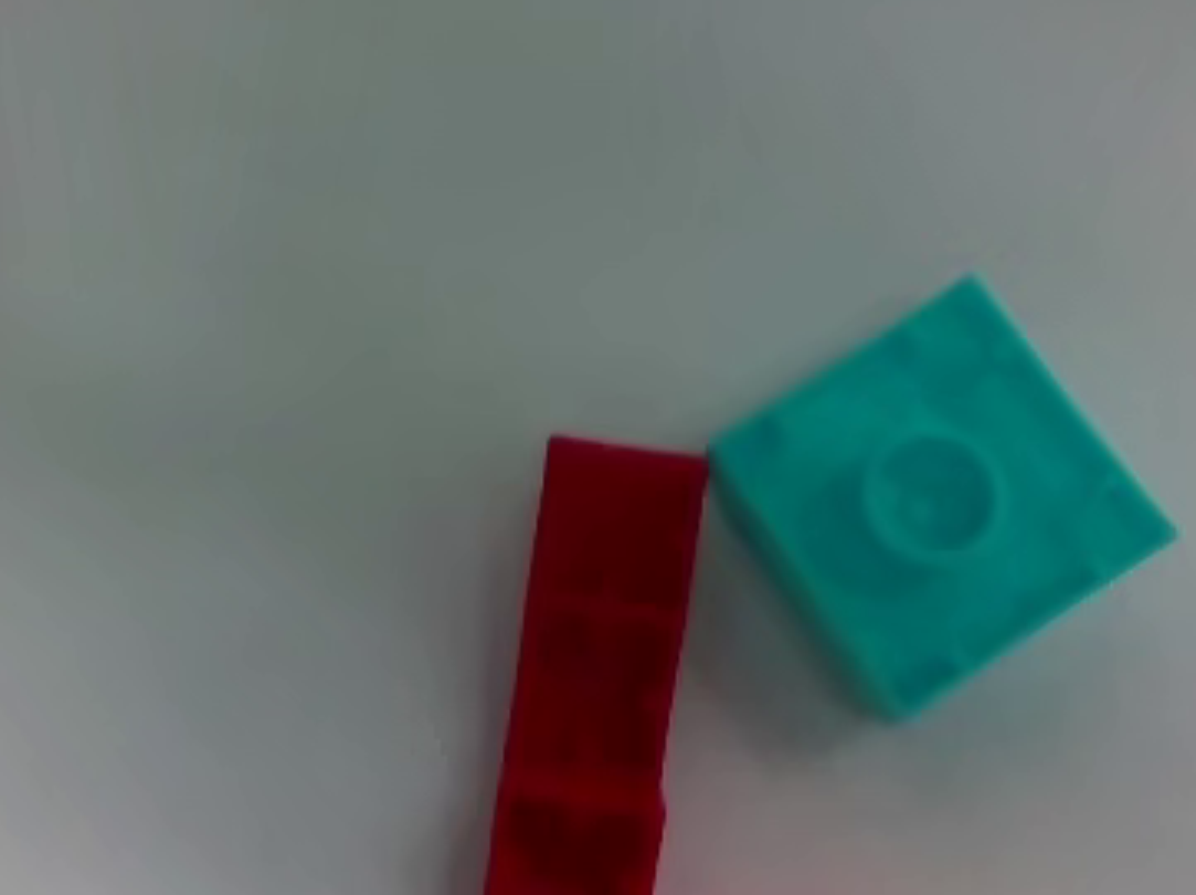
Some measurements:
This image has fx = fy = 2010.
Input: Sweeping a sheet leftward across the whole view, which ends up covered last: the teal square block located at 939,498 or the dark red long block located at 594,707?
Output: the dark red long block
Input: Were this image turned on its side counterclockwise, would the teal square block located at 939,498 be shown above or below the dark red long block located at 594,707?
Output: above
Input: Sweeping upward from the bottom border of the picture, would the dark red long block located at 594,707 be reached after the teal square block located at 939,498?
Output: no
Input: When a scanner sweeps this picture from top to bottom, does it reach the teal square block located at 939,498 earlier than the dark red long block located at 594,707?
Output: yes
